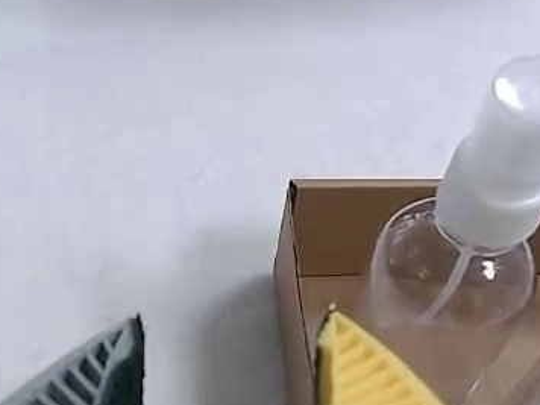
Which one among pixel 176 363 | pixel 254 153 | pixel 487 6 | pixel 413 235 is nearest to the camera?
pixel 413 235

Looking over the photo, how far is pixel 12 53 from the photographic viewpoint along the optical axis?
1.338 ft

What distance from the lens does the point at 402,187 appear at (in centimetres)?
27.3

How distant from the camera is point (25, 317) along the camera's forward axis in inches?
11.30

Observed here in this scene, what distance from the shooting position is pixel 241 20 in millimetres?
450

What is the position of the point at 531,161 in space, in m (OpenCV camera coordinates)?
(0.054, -0.009, 0.150)

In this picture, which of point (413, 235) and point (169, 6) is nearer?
point (413, 235)

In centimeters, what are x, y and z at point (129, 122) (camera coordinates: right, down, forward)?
(-7.8, -4.5, 37.7)

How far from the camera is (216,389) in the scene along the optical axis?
0.273 meters

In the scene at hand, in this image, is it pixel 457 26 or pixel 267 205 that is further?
pixel 457 26

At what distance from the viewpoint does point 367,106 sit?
401 millimetres

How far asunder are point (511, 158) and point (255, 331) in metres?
0.167

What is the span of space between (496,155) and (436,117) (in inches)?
10.03

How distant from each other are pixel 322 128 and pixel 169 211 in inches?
4.10

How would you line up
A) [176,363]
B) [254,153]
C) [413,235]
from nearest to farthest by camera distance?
1. [413,235]
2. [176,363]
3. [254,153]

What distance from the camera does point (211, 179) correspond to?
1.157ft

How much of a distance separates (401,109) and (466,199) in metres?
0.245

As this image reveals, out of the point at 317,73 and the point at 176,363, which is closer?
the point at 176,363

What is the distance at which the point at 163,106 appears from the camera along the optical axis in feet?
1.269

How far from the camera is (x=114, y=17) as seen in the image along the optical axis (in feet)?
1.450

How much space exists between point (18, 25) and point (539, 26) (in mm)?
339

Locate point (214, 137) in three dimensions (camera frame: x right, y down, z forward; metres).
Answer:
(-0.030, -0.036, 0.374)

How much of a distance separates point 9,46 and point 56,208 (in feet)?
0.465
